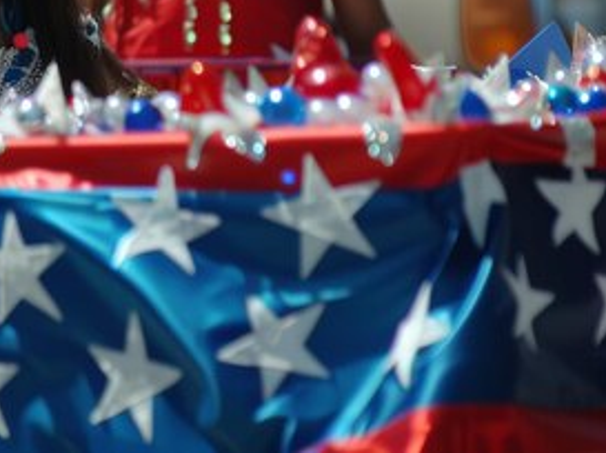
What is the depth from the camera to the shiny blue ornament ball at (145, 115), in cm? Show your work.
Edges: (123, 118), (163, 118)
True size across the view ≈ 5.3 cm
Apparent size = 163 - 123 = 40 px
Focal length ≈ 5750 px
Depth = focal length * true size / apparent size = 5750 * 5.3 / 40 = 761.9 cm
